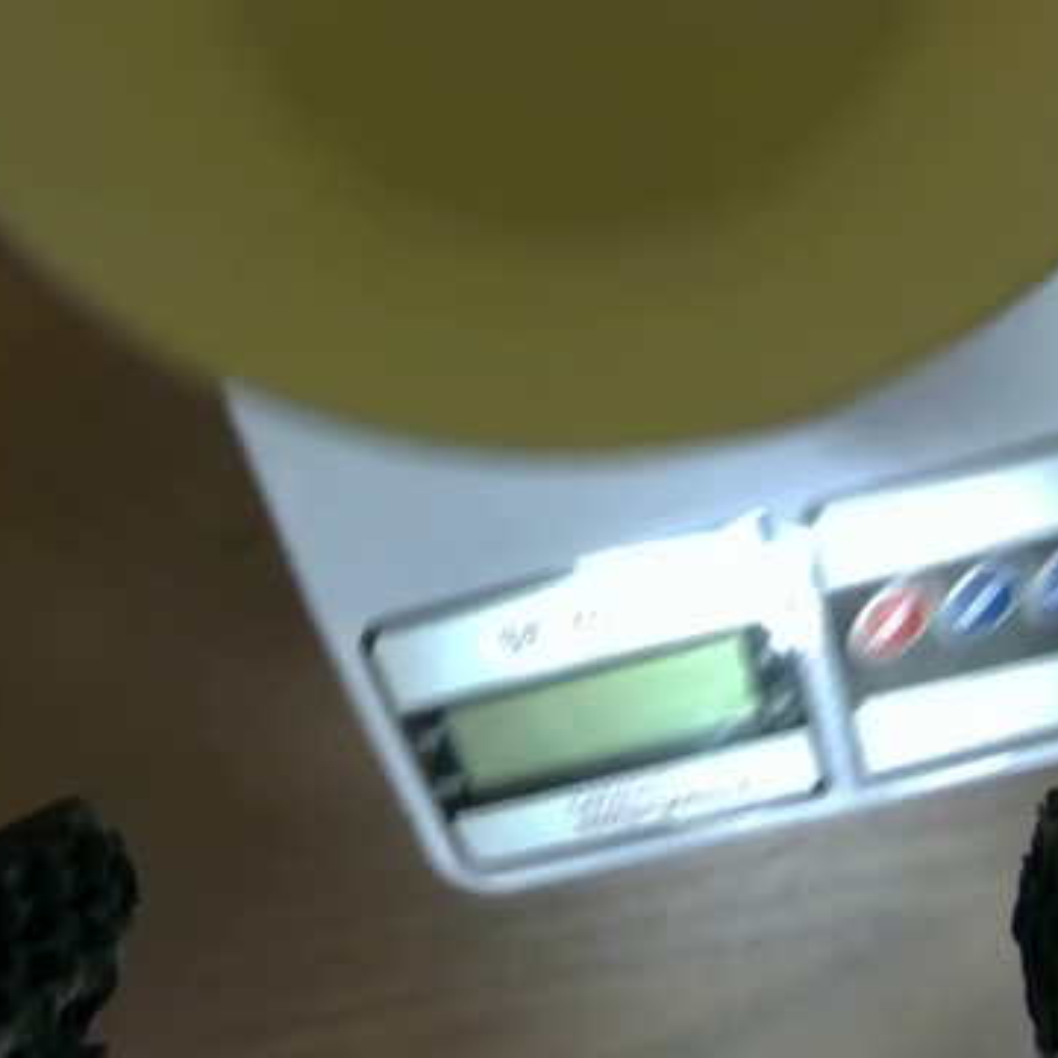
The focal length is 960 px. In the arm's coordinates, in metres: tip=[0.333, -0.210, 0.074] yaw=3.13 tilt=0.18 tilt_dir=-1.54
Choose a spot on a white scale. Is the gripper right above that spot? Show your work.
White scale: pixel (680, 648)
Spot straight below the gripper: (578, 634)
Gap right in the image: about 0.017 m
Gap up in the image: about -0.002 m
Image right, in the arm's axes = (cos(yaw), sin(yaw)) = (cos(3.13), sin(3.13)) = (-1.000, 0.012)
Image up, in the arm's axes = (-sin(yaw), cos(yaw)) = (-0.012, -1.000)
Move = gap right * image right + gap up * image up = 0.017 * (-1.000, 0.012) + (-0.002) * (-0.012, -1.000) = (-0.017, 0.002) m
New position = tip + move = (0.333, -0.210) + (-0.017, 0.002) = (0.316, -0.208) m
Length of the move = sqrt((-0.017)^2 + 0.002^2) = 0.017 m
Lined up (within 0.02 m)? 0.017 < 0.02, so yes
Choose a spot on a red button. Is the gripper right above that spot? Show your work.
Red button: pixel (897, 615)
Spot straight below the gripper: (578, 634)
Gap right in the image: about 0.052 m
Gap up in the image: about 0.004 m
Image right, in the arm's axes = (cos(yaw), sin(yaw)) = (cos(3.13), sin(3.13)) = (-1.000, 0.012)
Image up, in the arm's axes = (-sin(yaw), cos(yaw)) = (-0.012, -1.000)
Move = gap right * image right + gap up * image up = 0.052 * (-1.000, 0.012) + 0.004 * (-0.012, -1.000) = (-0.052, -0.003) m
New position = tip + move = (0.333, -0.210) + (-0.052, -0.003) = (0.281, -0.213) m
Length of the move = sqrt((-0.052)^2 + (-0.003)^2) = 0.052 m
Lined up (within 0.02 m)? 0.052 >= 0.02, so no
